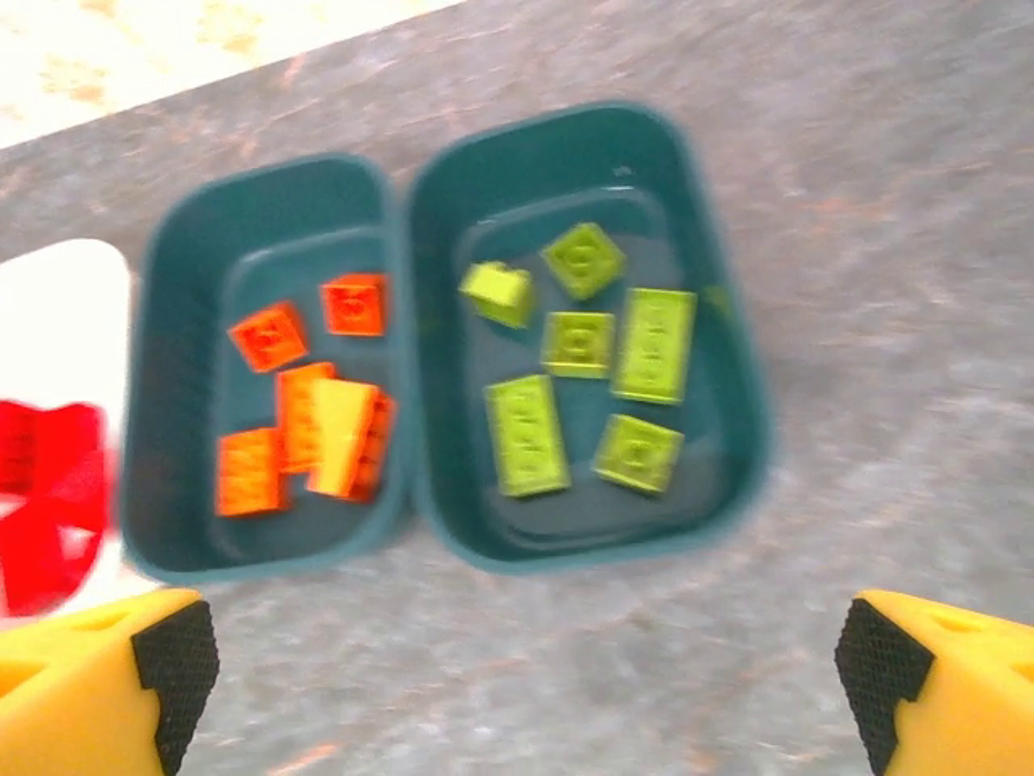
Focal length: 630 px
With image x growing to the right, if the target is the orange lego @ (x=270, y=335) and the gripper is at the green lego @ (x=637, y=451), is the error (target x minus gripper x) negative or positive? negative
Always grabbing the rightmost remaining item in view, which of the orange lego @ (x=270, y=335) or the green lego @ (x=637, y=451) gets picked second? the orange lego
